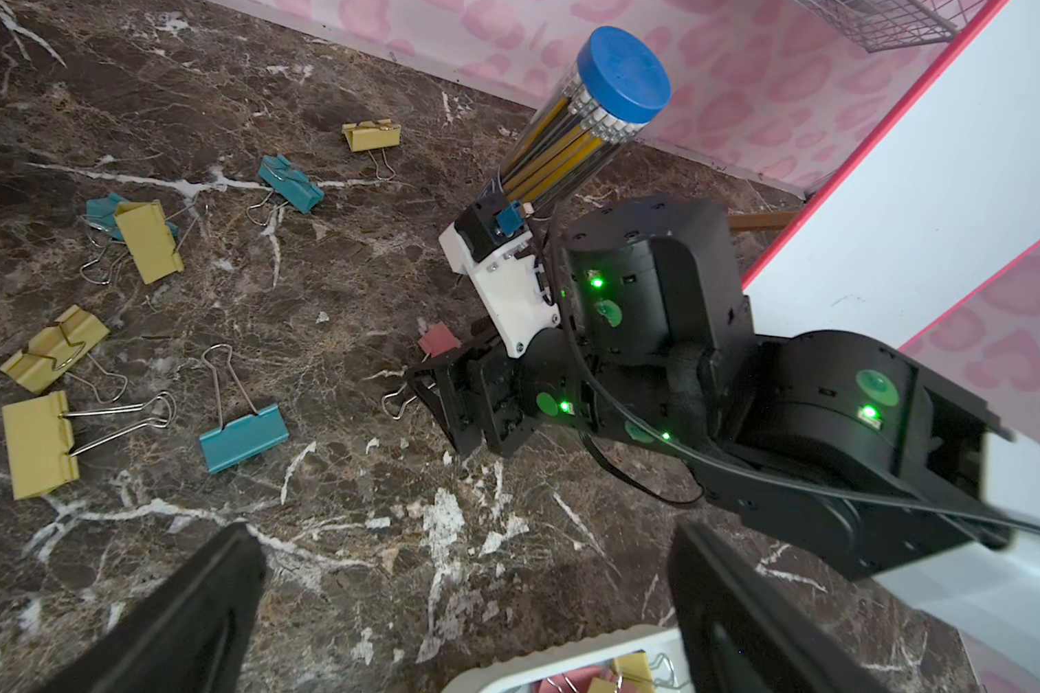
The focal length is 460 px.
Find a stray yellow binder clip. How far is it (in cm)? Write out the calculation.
Pixel: (372, 133)
Edges: (345, 138), (400, 131)
Size in the image = sqrt((400 - 345)^2 + (138 - 131)^2) = 55 px
Actual size: about 5.4 cm
Depth = focal length * actual size / size in the image = 460 * 5.4 / 55 = 45.2 cm
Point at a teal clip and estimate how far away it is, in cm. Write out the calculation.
Pixel: (281, 176)
Edges: (262, 158), (315, 205)
Size in the image = sqrt((315 - 262)^2 + (205 - 158)^2) = 71 px
Actual size: about 5.6 cm
Depth = focal length * actual size / size in the image = 460 * 5.6 / 71 = 36.3 cm
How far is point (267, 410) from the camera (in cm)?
32.2
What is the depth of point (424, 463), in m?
0.361
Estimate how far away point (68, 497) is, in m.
0.273
